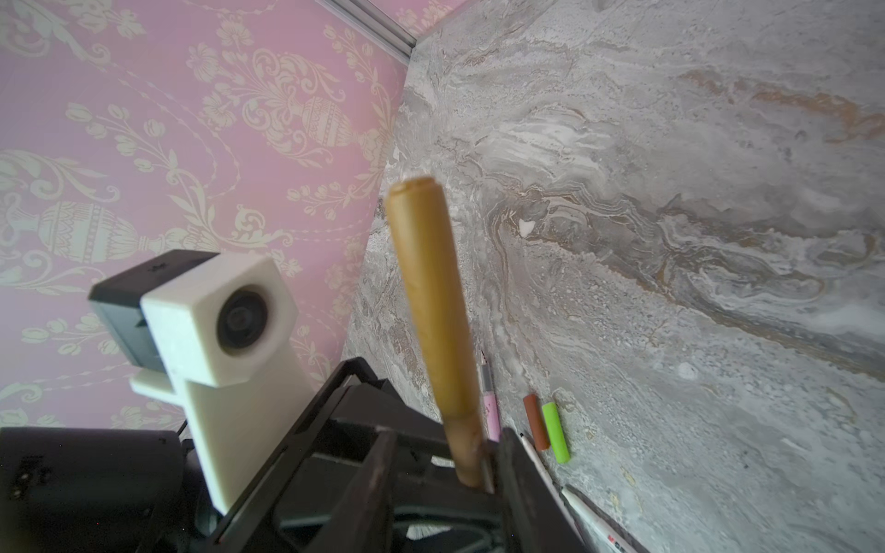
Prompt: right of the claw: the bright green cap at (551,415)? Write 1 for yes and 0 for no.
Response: 1

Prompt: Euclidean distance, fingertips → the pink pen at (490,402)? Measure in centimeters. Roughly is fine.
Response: 24 cm

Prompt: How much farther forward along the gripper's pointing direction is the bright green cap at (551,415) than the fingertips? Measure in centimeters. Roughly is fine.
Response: 12 cm

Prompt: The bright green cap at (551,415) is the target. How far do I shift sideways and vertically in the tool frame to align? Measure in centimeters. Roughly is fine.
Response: 9 cm to the right, 13 cm down

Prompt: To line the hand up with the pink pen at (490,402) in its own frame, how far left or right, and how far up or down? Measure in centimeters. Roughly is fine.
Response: 5 cm to the right, 16 cm down

